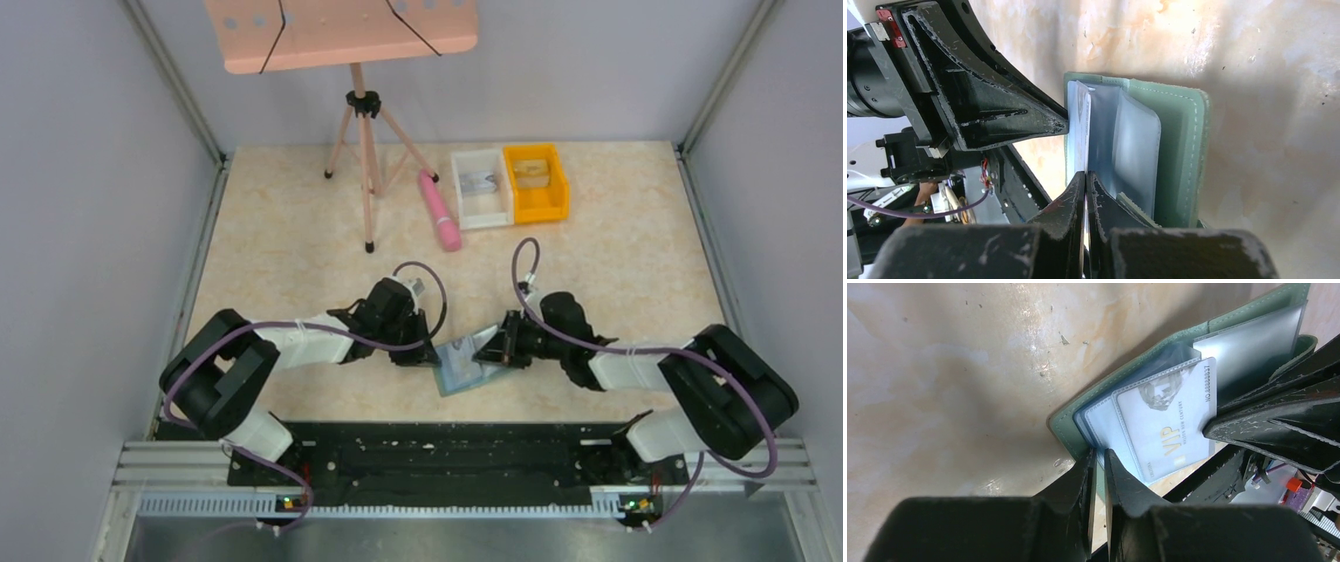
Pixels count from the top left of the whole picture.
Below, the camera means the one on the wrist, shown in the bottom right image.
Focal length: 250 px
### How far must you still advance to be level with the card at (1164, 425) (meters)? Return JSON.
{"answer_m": 0.015}

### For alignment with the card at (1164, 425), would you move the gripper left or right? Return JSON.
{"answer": "right"}

